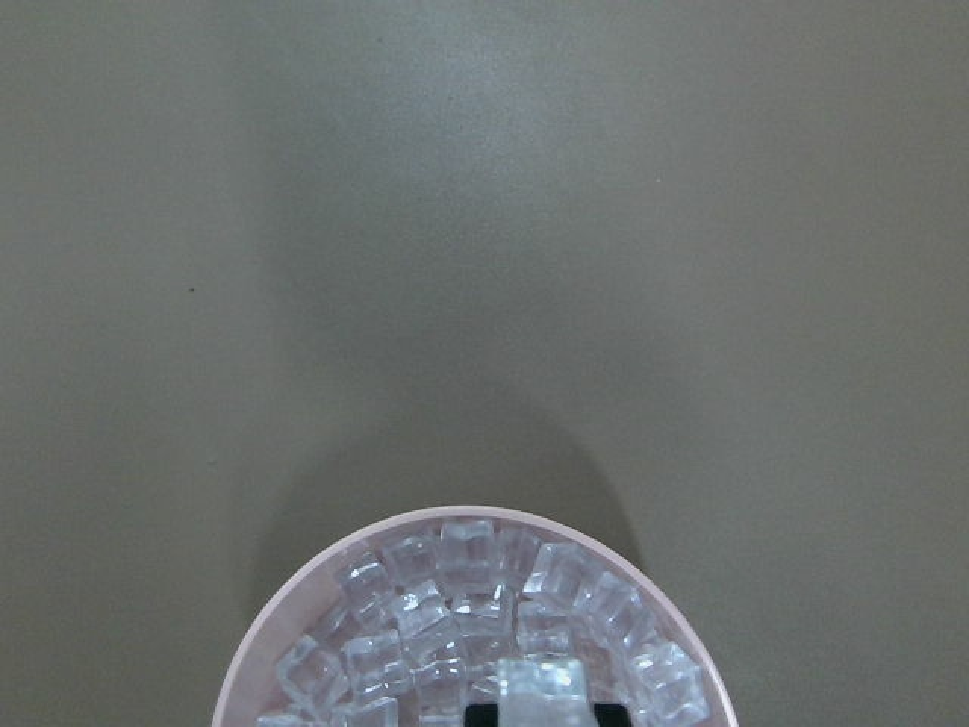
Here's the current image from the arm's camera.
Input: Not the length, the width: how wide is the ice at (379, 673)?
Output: approximately 0.024 meters
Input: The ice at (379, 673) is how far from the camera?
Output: approximately 0.302 meters
